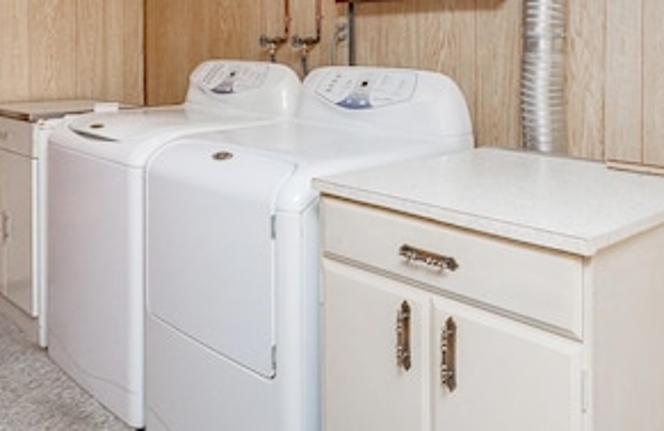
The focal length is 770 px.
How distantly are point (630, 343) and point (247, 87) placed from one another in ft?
6.31

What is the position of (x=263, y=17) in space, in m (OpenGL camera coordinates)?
(-0.31, 0.89, -3.35)

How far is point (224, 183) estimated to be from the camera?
2.02 m

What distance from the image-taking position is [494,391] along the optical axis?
1498mm

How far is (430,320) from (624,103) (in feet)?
3.34

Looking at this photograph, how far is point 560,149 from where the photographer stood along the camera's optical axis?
229 cm

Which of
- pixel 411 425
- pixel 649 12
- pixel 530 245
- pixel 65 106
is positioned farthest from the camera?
pixel 65 106

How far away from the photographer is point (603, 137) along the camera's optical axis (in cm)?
225

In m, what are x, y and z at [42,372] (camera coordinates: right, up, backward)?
(-1.10, -0.59, -2.95)

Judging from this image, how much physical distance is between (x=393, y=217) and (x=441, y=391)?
36cm

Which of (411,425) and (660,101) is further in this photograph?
(660,101)

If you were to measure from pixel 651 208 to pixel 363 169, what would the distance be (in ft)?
2.32

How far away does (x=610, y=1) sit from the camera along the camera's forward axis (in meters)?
2.17

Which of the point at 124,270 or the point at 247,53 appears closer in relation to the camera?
the point at 124,270

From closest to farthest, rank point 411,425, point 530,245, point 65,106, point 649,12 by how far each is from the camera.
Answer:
point 530,245, point 411,425, point 649,12, point 65,106

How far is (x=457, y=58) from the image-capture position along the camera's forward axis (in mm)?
2616

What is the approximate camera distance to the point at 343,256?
69.6 inches

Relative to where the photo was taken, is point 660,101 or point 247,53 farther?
point 247,53

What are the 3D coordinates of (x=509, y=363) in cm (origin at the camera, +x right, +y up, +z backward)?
(32, -27, -146)

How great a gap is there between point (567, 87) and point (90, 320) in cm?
176

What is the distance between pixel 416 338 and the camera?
1.62 m

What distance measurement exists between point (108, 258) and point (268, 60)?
4.09 ft

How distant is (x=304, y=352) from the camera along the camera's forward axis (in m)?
1.91
